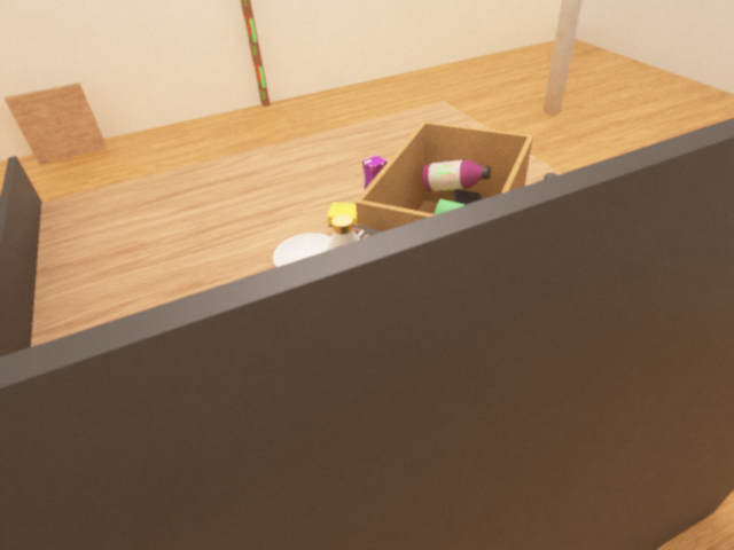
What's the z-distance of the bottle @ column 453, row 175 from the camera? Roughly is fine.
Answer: 116 cm.
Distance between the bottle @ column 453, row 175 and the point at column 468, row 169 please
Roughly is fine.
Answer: It's about 4 cm.
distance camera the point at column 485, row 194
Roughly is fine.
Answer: Roughly 125 cm from the viewpoint.
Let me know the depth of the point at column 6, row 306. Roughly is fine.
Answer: Maybe 97 cm.
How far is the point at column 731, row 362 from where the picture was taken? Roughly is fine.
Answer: Approximately 62 cm.
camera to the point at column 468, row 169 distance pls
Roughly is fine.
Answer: It's roughly 115 cm from the lens.
